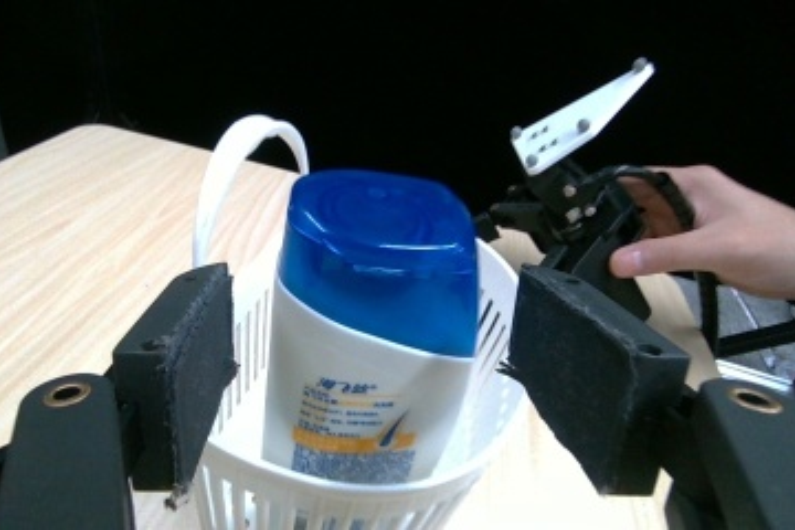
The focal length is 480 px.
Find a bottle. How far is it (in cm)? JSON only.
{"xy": [374, 292], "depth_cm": 10.2}
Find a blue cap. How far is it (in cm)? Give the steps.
Pixel: (378, 257)
Endpoints: (284, 241), (476, 273)
Span in pixels = sqrt((476 - 284)^2 + (273 - 241)^2) = 195 px
Real span: about 4.3 cm
Depth = focal length * real span / span in pixels = 480 * 4.3 / 195 = 10.6 cm
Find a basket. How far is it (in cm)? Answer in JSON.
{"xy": [255, 493], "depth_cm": 13.5}
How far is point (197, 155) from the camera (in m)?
0.479
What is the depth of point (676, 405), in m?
0.069
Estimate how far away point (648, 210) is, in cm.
32.1
